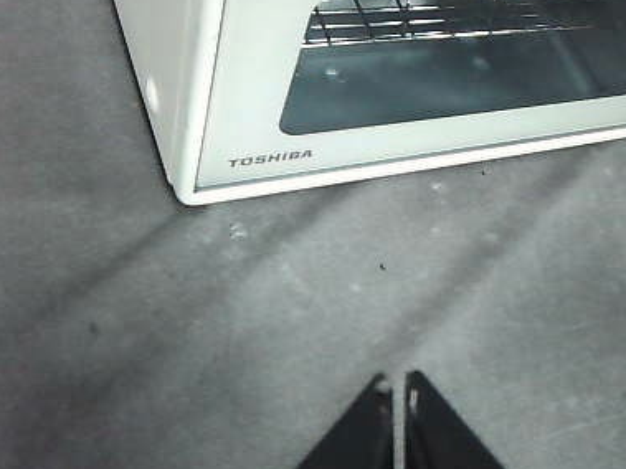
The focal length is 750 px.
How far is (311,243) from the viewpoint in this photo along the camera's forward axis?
40.0 cm

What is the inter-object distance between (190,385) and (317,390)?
0.058 m

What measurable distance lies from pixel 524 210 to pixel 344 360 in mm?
155

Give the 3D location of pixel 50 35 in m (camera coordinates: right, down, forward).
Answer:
(-0.144, -0.110, 0.433)

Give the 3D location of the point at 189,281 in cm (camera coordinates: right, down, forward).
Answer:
(-5.9, 2.3, 37.5)

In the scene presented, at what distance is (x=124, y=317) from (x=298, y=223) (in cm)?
10.0

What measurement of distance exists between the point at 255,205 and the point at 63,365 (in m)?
0.122

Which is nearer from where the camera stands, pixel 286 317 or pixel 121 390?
pixel 121 390

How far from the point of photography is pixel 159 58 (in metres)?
0.334

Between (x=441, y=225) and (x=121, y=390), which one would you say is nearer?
(x=121, y=390)

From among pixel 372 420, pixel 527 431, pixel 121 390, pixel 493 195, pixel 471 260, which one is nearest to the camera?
pixel 372 420

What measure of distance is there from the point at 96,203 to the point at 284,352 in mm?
119

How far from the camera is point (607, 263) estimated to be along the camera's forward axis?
43.7cm

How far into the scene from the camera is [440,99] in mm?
430

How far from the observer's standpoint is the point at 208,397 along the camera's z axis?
13.68 inches

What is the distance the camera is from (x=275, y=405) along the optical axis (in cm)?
35.2

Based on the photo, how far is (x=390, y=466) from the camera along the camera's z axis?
3.92 inches

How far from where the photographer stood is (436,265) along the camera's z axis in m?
0.410

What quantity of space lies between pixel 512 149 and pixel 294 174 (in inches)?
5.39

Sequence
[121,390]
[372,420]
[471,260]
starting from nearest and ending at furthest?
[372,420] < [121,390] < [471,260]

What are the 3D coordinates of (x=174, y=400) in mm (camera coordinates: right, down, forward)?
(-60, 73, 344)

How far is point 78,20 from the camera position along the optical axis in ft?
1.455
